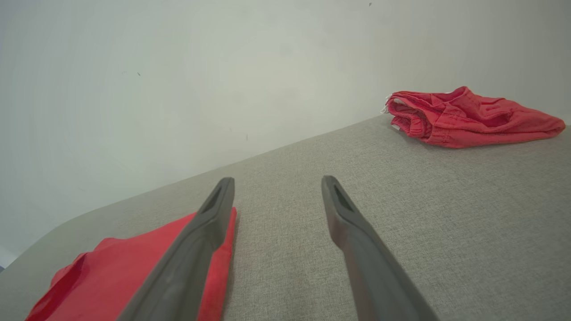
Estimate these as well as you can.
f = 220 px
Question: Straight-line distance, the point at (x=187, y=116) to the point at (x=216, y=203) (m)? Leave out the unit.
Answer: 0.582

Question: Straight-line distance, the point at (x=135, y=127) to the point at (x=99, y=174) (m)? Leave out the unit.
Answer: 0.214

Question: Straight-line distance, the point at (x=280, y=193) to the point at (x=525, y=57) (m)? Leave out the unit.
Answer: 0.742

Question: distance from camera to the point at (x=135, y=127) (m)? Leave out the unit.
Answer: 0.599

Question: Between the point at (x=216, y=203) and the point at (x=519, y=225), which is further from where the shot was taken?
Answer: point at (x=519, y=225)

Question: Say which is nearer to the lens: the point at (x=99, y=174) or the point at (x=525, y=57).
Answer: point at (x=525, y=57)

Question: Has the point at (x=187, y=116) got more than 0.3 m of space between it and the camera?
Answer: Yep

